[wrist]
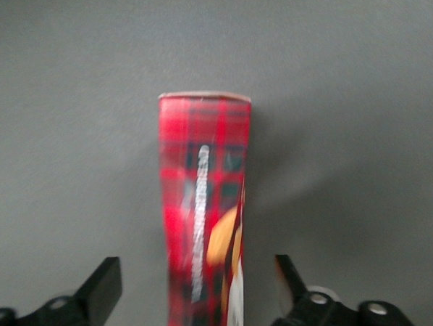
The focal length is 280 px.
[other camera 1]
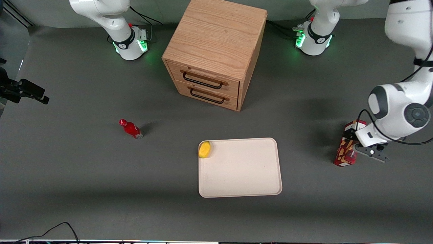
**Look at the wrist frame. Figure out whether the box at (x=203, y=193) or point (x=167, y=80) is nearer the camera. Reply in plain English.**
In the depth comparison of point (x=167, y=80) and the box at (x=203, y=193), the closer one is the box at (x=203, y=193).

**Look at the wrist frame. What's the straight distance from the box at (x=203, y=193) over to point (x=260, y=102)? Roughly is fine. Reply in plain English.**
The straight-line distance between the box at (x=203, y=193) and point (x=260, y=102) is 11 cm.

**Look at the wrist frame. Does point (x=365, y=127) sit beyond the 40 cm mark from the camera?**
no

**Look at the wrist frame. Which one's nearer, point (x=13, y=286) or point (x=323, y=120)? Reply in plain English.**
The nearer to the camera, of point (x=13, y=286) and point (x=323, y=120), is point (x=323, y=120).

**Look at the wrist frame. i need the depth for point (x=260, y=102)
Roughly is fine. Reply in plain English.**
Point (x=260, y=102) lies at roughly 21 cm from the camera.

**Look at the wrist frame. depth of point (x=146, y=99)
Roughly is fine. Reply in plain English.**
Point (x=146, y=99) lies at roughly 22 cm from the camera.

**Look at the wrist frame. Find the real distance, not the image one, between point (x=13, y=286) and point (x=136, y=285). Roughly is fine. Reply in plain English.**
A string stretched from point (x=13, y=286) to point (x=136, y=285) would measure 11 cm.

